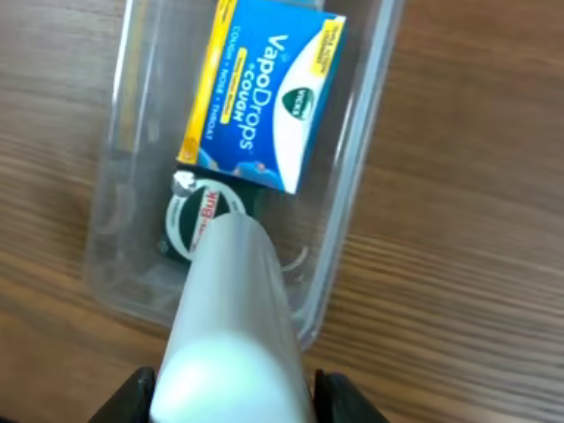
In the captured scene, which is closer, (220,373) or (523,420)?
(220,373)

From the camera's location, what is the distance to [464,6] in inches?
12.37

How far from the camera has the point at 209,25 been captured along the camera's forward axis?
0.327 m

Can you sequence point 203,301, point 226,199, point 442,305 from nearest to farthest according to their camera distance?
point 203,301
point 226,199
point 442,305

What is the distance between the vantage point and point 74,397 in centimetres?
37.2

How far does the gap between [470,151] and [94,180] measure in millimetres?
266

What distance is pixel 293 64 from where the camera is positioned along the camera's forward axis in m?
0.295

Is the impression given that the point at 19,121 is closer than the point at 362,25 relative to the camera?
No

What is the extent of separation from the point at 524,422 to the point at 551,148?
0.187 m

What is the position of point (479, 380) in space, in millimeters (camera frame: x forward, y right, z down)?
(337, 135, 117)

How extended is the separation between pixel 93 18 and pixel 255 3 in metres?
0.128

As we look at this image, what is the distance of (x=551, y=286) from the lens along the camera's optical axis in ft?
1.067

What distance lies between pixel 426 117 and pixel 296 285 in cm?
14.4

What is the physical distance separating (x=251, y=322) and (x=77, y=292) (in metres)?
0.316

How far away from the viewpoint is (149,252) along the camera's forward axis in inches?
12.62

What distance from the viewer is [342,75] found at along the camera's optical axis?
32.5 cm

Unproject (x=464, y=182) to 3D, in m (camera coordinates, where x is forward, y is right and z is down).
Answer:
(0.324, 0.120, -0.019)

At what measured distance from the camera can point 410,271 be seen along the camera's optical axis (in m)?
0.334

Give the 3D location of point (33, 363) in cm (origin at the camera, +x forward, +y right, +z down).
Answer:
(37.3, -20.3, 12.3)

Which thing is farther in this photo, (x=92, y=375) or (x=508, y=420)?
(x=92, y=375)

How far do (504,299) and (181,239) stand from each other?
0.720 feet

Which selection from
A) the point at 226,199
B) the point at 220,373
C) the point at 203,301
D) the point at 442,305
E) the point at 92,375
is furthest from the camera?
the point at 92,375

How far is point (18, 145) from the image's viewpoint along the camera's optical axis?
0.355 metres
